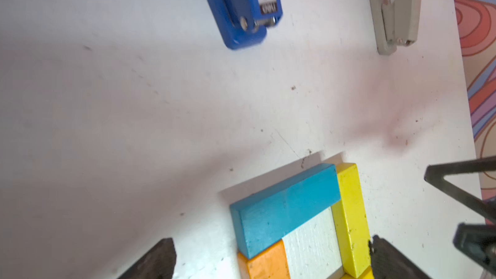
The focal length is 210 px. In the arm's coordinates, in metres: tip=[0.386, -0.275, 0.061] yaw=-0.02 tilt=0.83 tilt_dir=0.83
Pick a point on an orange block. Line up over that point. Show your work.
Orange block: at (264, 271)
Going straight down, the gripper lands at: (239, 231)
Gap right in the image ≈ 0.016 m
Gap up in the image ≈ -0.025 m
Image right, in the arm's axes = (cos(yaw), sin(yaw)) = (cos(-0.02), sin(-0.02)) = (1.000, -0.020)
Image up, in the arm's axes = (-sin(yaw), cos(yaw)) = (0.020, 1.000)
Move = gap right × image right + gap up × image up = 0.016 × (1.000, -0.020) + (-0.025) × (0.020, 1.000) = (0.015, -0.025) m
Target = tip + move = (0.386, -0.275) + (0.015, -0.025) = (0.401, -0.300) m
Distance to move = √(0.015² + (-0.025)²) = 0.029 m
Lined up already (within 0.02 m)? 0.029 ≥ 0.02, so no
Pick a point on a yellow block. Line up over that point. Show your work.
Yellow block: at (349, 213)
Going straight down, the gripper lands at: (239, 231)
Gap right in the image ≈ 0.100 m
Gap up in the image ≈ -0.003 m
Image right, in the arm's axes = (cos(yaw), sin(yaw)) = (cos(-0.02), sin(-0.02)) = (1.000, -0.020)
Image up, in the arm's axes = (-sin(yaw), cos(yaw)) = (0.020, 1.000)
Move = gap right × image right + gap up × image up = 0.100 × (1.000, -0.020) + (-0.003) × (0.020, 1.000) = (0.100, -0.005) m
Target = tip + move = (0.386, -0.275) + (0.100, -0.005) = (0.486, -0.280) m
Distance to move = √(0.100² + (-0.005)²) = 0.100 m
Lined up already (within 0.02 m)? 0.100 ≥ 0.02, so no
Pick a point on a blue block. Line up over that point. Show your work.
Blue block: at (268, 214)
Going straight down, the gripper lands at: (239, 231)
Gap right in the image ≈ 0.018 m
Gap up in the image ≈ 0.007 m
Image right, in the arm's axes = (cos(yaw), sin(yaw)) = (cos(-0.02), sin(-0.02)) = (1.000, -0.020)
Image up, in the arm's axes = (-sin(yaw), cos(yaw)) = (0.020, 1.000)
Move = gap right × image right + gap up × image up = 0.018 × (1.000, -0.020) + 0.007 × (0.020, 1.000) = (0.018, 0.007) m
Target = tip + move = (0.386, -0.275) + (0.018, 0.007) = (0.404, -0.268) m
Distance to move = √(0.018² + 0.007²) = 0.019 m
Lined up already (within 0.02 m)? 0.019 < 0.02, so yes
